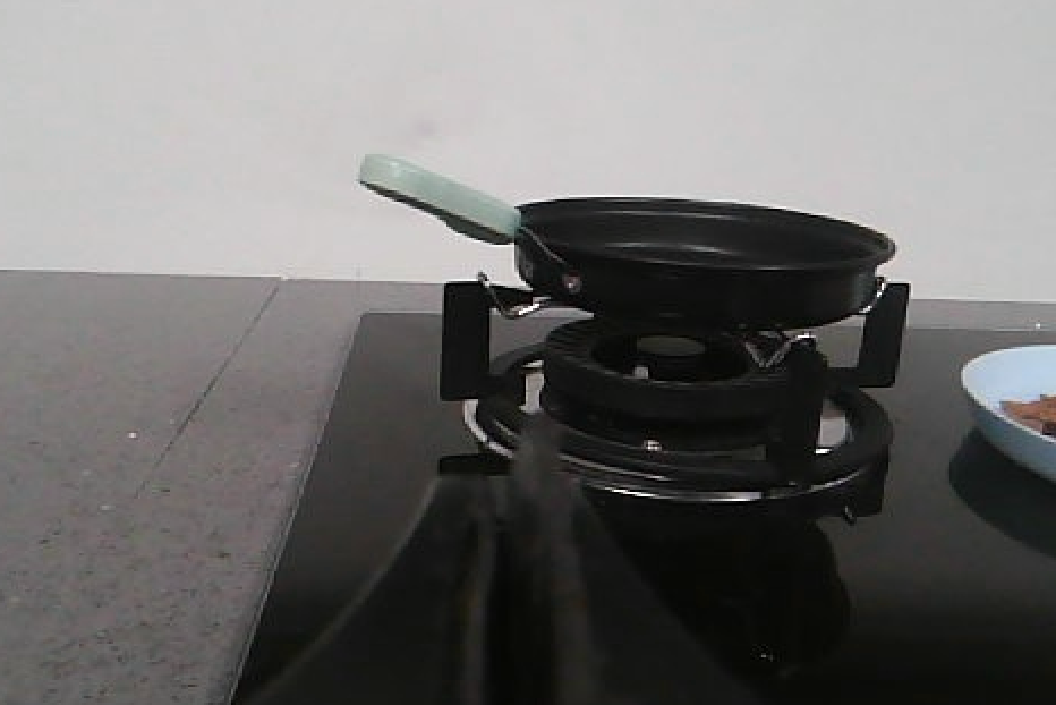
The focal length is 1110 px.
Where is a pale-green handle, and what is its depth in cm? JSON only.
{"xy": [472, 211], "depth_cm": 39.8}
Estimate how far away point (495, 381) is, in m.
0.460
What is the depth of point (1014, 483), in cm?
44.1
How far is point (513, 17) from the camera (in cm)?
70.4
